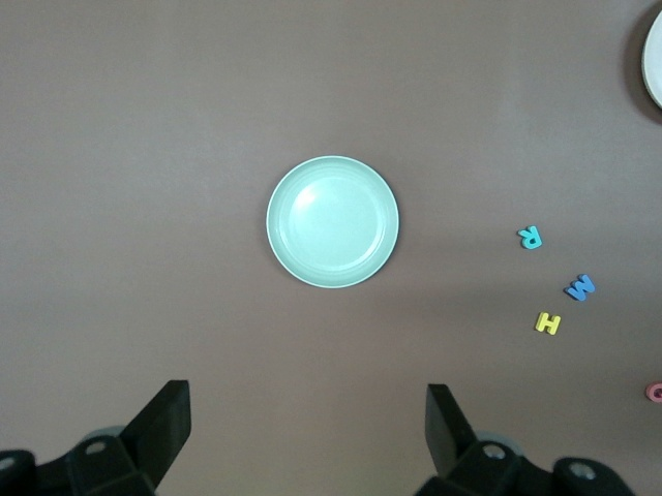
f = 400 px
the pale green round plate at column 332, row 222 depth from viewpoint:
24.6 inches
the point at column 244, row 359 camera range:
25.9 inches
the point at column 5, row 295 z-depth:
25.3 inches
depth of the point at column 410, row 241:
24.8 inches
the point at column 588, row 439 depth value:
26.6 inches
